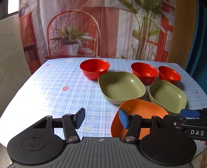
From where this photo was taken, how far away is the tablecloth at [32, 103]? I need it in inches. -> Estimated at 10.5 inches.
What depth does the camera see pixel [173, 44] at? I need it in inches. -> Approximately 19.1 inches.
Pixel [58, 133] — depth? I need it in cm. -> Maybe 19.9 centimetres.
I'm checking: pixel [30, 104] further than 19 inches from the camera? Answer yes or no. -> no
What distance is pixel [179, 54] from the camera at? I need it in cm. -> The camera is 52.2 centimetres from pixel [179, 54].
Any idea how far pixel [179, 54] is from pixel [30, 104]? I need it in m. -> Around 0.919 metres, point to point.
